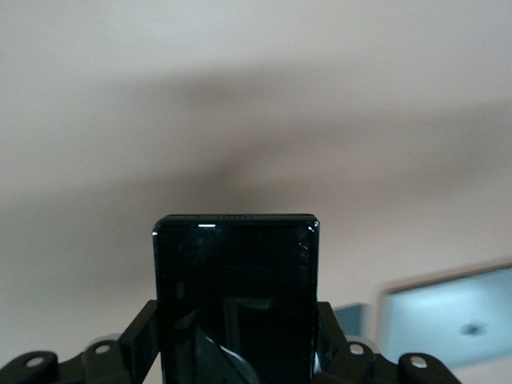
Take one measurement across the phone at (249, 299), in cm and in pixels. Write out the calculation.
Physical size: about 7.0 cm
Edge pixels: (158, 299), (316, 299)
Apparent size = 316 - 158 = 158 px
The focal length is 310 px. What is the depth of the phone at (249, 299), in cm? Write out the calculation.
Distance = focal length * physical size / apparent size = 310 * 7.0 / 158 = 13.7 cm
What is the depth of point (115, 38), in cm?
25.4
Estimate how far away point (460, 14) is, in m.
0.29
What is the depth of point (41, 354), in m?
0.10
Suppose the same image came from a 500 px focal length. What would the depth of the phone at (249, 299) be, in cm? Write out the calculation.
Distance = focal length * physical size / apparent size = 500 * 7.0 / 158 = 22.2 cm
